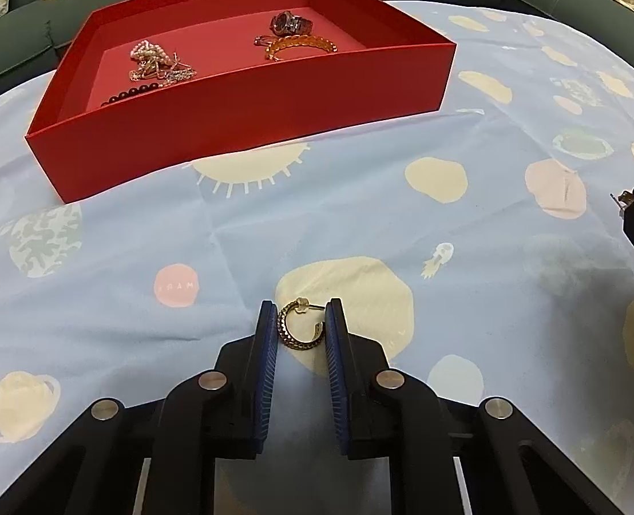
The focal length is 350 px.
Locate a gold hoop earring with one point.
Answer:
[298, 327]

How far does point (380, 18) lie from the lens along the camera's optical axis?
8.84 inches

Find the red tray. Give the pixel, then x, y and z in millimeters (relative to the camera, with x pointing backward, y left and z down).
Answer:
[244, 115], at (-163, 36, -69)

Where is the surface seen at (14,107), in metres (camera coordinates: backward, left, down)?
(-0.225, 0.293, -0.136)

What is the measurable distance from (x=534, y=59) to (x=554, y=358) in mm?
327

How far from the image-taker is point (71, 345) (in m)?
0.12

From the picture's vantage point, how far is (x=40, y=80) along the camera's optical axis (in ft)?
0.83

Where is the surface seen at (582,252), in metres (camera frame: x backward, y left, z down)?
(-0.149, -0.140, 0.001)

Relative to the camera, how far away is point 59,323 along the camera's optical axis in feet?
0.40

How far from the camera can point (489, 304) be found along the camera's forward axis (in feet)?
0.44

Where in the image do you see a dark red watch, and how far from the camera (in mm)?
(291, 24), 263 mm

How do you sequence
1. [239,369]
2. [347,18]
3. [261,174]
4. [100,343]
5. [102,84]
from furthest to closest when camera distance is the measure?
[347,18] → [102,84] → [261,174] → [100,343] → [239,369]

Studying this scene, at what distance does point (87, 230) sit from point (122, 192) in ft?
0.09

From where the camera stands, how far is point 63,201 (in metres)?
0.16

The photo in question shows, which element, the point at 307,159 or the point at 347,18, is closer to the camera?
the point at 307,159

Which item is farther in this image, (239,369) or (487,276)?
(487,276)

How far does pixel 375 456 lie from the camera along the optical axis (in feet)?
0.24

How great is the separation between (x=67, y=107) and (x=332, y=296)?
0.20m

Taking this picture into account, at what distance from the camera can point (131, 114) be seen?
136mm

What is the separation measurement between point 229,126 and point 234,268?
74 millimetres
